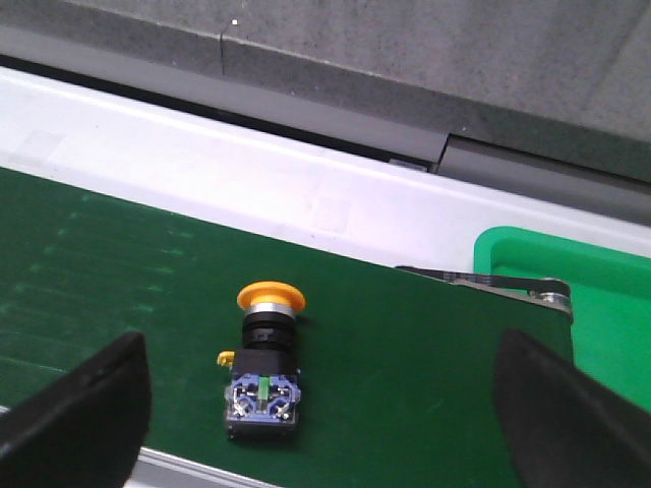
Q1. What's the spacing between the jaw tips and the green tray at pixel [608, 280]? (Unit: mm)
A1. About 384 millimetres.

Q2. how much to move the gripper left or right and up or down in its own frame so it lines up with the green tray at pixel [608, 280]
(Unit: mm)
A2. Right by 233 millimetres, then down by 114 millimetres.

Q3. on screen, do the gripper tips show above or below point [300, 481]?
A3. Above.

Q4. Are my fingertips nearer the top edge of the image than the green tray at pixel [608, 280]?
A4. No.

